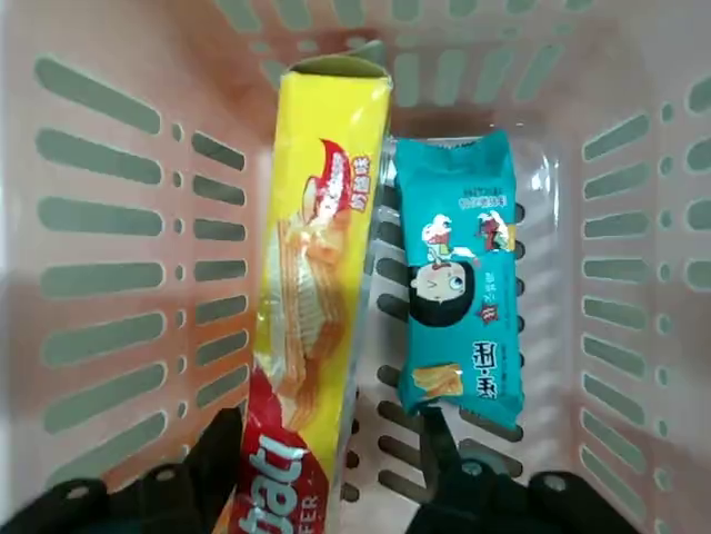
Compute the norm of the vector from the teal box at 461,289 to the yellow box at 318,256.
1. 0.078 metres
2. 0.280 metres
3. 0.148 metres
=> 1
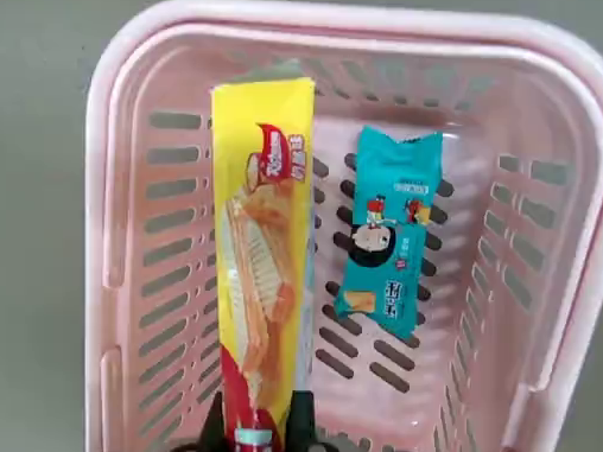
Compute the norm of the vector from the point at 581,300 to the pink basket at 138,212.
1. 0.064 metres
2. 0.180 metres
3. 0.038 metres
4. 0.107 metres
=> 2
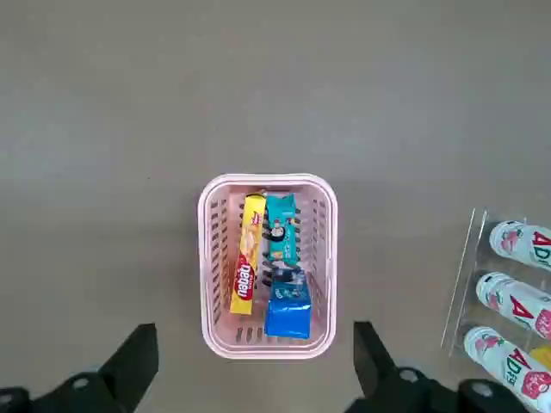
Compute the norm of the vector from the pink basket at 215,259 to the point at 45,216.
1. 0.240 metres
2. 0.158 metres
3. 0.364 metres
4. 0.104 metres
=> 3
